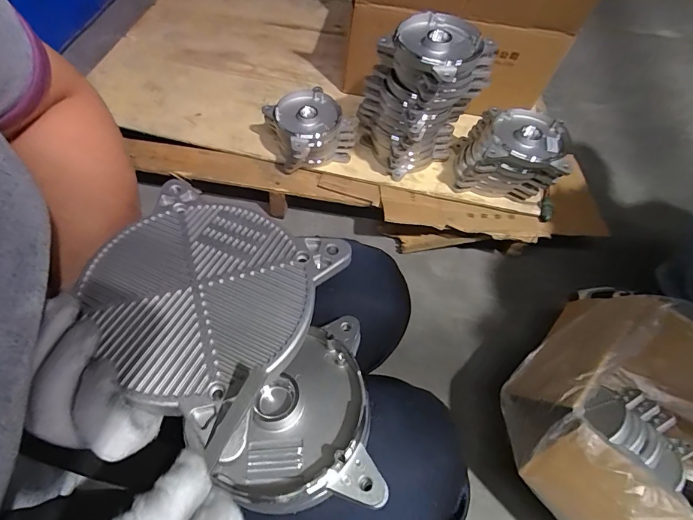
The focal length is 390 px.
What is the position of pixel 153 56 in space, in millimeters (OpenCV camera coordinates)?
(-490, -516, 944)

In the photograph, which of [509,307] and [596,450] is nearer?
[596,450]

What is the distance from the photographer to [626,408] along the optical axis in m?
0.62

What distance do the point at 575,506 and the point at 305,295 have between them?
0.50 m

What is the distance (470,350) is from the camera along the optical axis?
762 millimetres

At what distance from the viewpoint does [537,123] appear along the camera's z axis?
763 millimetres

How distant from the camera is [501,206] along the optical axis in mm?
820

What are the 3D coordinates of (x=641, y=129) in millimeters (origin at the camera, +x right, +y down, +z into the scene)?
(799, -358, 1170)

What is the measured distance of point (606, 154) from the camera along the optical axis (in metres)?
1.13

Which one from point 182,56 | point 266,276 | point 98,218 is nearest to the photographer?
point 266,276

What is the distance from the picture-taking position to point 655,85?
4.067 feet

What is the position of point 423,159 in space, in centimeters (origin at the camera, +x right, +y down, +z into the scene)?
(15.5, -20.8, 83.2)

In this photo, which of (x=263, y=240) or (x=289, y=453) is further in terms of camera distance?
(x=289, y=453)

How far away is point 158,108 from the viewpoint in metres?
0.86

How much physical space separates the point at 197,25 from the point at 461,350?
1069 millimetres

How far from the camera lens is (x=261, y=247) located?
9.75 inches

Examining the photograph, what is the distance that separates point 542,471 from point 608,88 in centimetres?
117.8

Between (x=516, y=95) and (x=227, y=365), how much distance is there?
0.90 meters

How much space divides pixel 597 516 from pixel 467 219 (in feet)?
1.62

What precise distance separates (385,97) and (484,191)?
0.908 ft

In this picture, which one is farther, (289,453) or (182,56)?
(182,56)

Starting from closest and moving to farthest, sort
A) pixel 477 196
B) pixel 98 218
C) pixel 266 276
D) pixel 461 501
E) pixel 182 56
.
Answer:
pixel 266 276, pixel 98 218, pixel 461 501, pixel 477 196, pixel 182 56

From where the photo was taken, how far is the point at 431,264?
841 mm
